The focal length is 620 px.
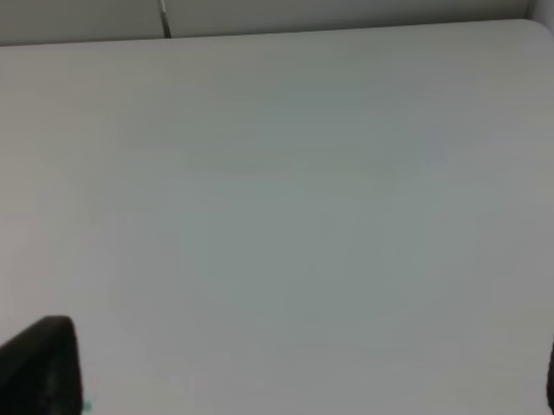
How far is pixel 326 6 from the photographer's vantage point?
66.4cm

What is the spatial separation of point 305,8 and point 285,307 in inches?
14.54

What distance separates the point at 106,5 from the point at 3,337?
0.373 metres

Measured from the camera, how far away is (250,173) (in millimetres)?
513

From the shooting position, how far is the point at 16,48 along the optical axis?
645mm

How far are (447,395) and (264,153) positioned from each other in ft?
0.811

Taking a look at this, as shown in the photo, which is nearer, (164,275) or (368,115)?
(164,275)

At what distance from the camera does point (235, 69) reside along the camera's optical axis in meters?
0.609

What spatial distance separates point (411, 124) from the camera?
1.794 feet

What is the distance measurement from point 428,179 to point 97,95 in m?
0.315

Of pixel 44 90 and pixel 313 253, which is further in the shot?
pixel 44 90

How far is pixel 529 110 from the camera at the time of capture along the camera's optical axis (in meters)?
0.555

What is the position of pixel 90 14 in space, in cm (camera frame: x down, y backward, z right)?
(-20.1, -65.5, -19.3)

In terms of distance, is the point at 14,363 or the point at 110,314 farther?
the point at 110,314

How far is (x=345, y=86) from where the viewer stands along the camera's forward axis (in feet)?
1.921

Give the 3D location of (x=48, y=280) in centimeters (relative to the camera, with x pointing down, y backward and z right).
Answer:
(5.1, -44.9, -16.2)

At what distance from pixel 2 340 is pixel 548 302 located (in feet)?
1.200

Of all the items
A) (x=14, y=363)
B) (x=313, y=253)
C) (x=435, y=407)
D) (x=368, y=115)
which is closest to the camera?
(x=14, y=363)

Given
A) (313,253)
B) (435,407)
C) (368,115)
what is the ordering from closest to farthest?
(435,407), (313,253), (368,115)

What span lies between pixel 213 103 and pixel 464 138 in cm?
22.8

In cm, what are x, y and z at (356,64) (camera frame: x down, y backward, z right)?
(-14.1, -60.8, 7.8)

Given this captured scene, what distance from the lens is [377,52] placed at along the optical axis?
24.40 inches

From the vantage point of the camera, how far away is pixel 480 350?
40.1cm
